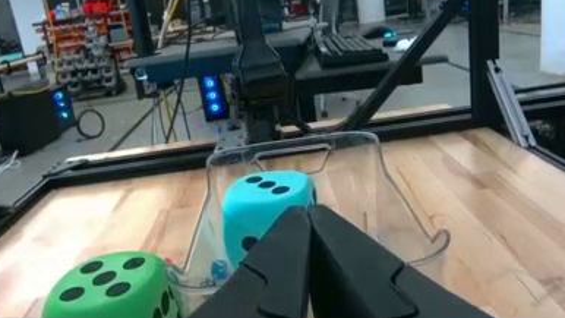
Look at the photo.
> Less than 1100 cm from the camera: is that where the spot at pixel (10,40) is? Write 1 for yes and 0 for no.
1
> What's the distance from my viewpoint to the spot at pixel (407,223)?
51.4 cm
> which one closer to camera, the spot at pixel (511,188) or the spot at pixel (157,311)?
the spot at pixel (157,311)
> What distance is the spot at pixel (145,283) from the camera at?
32.1 cm
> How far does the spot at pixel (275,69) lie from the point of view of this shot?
72.0 cm
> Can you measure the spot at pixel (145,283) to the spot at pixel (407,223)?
29.7 cm
